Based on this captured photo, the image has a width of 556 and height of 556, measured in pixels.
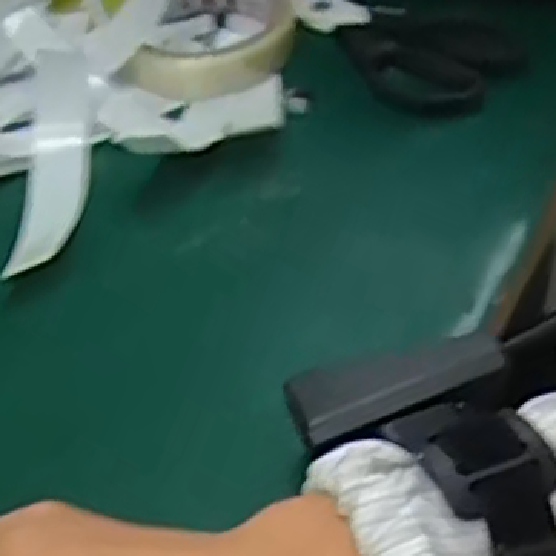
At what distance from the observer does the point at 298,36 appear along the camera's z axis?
1.881 ft

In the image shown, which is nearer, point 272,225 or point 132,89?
point 272,225

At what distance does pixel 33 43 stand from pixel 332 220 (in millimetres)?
186

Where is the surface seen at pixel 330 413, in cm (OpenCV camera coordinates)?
(1.7, 4.3, 32.6)

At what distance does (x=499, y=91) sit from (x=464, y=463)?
11.61 inches

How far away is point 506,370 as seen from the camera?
326 millimetres

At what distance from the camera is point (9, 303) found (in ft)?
1.474

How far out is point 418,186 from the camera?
482 mm

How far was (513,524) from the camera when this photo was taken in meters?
0.274

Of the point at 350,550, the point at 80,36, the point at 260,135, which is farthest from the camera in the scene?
the point at 80,36

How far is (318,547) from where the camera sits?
274mm

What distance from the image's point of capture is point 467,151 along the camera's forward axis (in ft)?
1.636

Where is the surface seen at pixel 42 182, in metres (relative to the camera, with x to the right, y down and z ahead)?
(-0.110, -0.045, 0.485)

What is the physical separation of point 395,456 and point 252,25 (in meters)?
0.347

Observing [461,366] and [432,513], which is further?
[461,366]

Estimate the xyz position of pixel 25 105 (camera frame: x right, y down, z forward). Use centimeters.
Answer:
(-12.4, -8.4, 51.0)

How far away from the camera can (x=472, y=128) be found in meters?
0.511

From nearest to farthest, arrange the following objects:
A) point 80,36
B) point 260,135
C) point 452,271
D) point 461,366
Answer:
point 461,366 < point 452,271 < point 260,135 < point 80,36

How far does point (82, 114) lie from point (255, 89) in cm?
8.7

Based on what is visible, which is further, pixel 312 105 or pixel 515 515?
pixel 312 105

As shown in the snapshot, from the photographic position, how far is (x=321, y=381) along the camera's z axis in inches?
13.24

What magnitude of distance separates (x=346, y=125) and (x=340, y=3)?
100 mm

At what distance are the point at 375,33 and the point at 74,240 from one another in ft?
0.688
